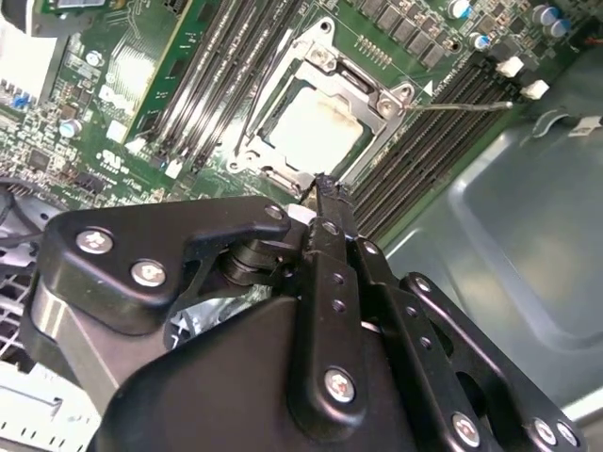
Is it the point at (463, 353) or the point at (350, 237) that's farther from the camera? -> Of the two, the point at (463, 353) and the point at (350, 237), the farther is the point at (350, 237).
Is the separation between the point at (250, 411) and the camera under 4.9 inches? -> Yes
Give me the range from the camera to the point at (161, 145). (in inches) Roughly is fine. -> In camera coordinates, the point at (161, 145) has a depth of 8 inches.
